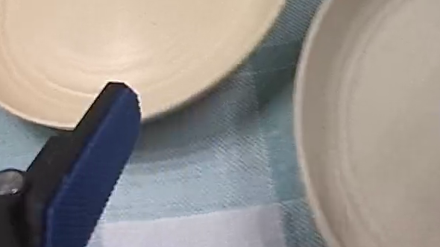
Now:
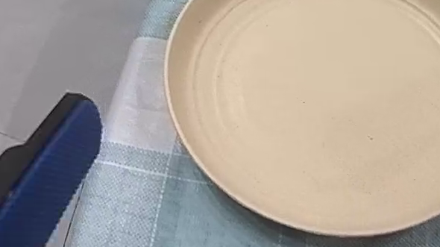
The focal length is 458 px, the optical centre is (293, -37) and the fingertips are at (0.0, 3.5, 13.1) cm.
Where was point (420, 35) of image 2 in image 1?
out of view
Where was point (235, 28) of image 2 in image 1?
out of view
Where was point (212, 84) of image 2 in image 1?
[4, 16]
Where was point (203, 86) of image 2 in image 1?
out of view
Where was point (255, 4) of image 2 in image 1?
out of view
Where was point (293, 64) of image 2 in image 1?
out of view
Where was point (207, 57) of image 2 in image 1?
out of view
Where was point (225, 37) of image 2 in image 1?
out of view
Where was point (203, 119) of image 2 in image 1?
[0, 49]
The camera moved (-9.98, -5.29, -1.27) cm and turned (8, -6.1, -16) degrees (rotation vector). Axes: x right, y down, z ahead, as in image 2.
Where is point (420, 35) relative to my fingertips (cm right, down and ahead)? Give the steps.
Same point in image 1: out of view, so can't triangulate
Estimated depth ≈ 29.3 cm
Right of the camera ≈ 8.4 cm
Down from the camera ≈ 4.8 cm
From the fingertips = (right, down, depth) − fingertips = (8.4, 4.8, 29.3) − (0.0, 3.5, 13.1) = (8.4, 1.3, 16.2) cm
Is that point where the fingertips would close? no
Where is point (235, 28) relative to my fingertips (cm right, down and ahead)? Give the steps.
Same point in image 1: out of view, so can't triangulate
Estimated depth ≈ 28.2 cm
Right of the camera = (x − centre x) × depth / focal length = (235 − 293) × 28.2 / 458 = -3.6 cm
Down from the camera = (y − centre y) × depth / focal length = (28 − (-37)) × 28.2 / 458 = 4.0 cm
From the fingertips = (right, down, depth) − fingertips = (-3.6, 4.0, 28.2) − (0.0, 3.5, 13.1) = (-3.6, 0.5, 15.1) cm
Is that point where the fingertips would close? no
